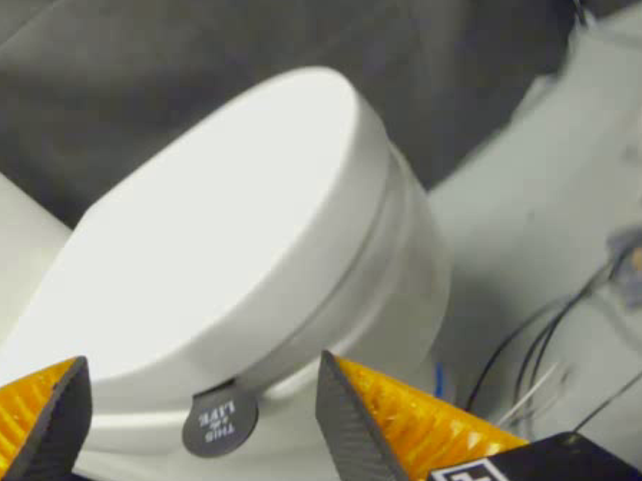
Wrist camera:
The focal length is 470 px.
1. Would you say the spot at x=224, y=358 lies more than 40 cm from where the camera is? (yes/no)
No.
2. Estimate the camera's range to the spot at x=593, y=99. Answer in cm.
Approx. 77 cm.
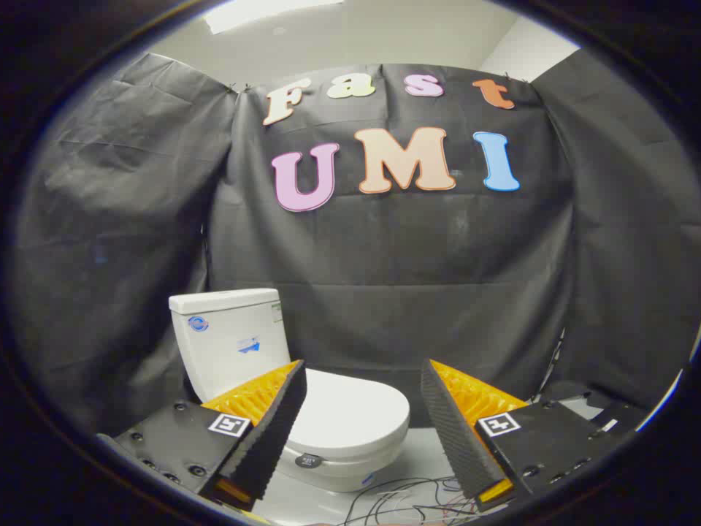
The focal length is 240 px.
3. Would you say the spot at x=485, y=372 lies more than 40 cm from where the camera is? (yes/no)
Yes.
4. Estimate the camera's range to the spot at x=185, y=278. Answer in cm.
Approx. 78 cm.
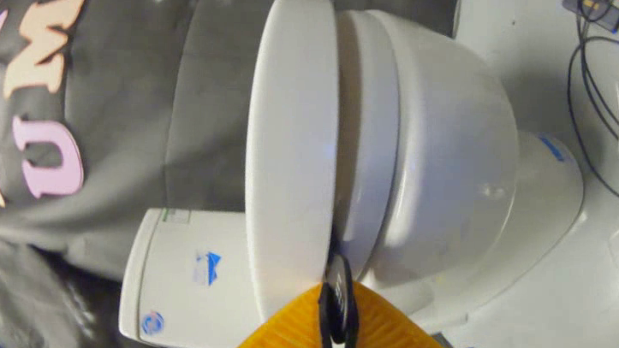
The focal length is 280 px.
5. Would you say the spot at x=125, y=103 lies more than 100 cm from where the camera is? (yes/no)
No.
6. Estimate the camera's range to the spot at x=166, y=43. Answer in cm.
Approx. 56 cm.
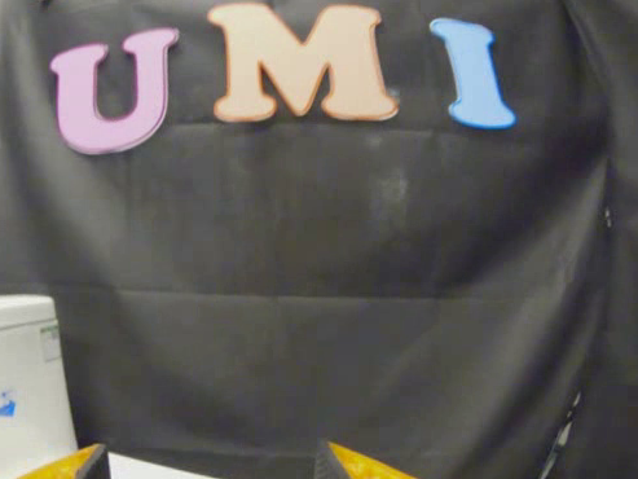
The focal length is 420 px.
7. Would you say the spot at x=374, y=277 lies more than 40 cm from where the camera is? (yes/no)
Yes.
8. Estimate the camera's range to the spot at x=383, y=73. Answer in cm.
Approx. 80 cm.
